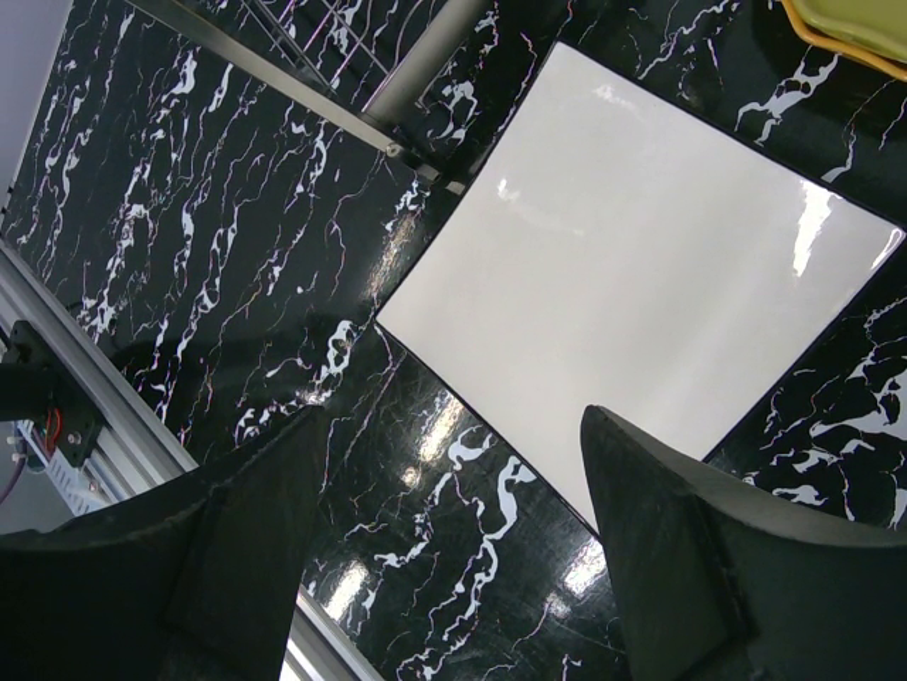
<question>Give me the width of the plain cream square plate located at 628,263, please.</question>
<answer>Approximately 0.205 m.</answer>
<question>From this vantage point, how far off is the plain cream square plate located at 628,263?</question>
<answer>Approximately 0.308 m.</answer>
